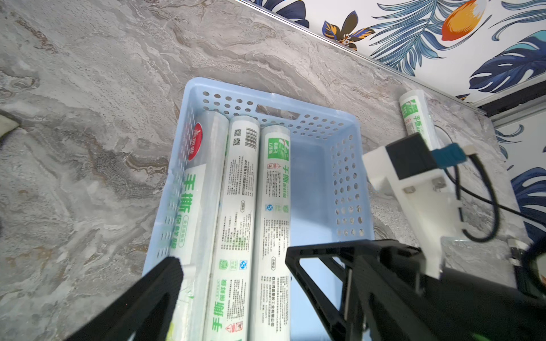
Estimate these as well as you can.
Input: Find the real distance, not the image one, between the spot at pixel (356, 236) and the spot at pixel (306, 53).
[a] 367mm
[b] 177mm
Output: [a]
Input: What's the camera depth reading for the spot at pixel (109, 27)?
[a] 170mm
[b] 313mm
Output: [b]
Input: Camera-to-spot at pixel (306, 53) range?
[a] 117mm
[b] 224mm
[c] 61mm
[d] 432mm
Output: [d]
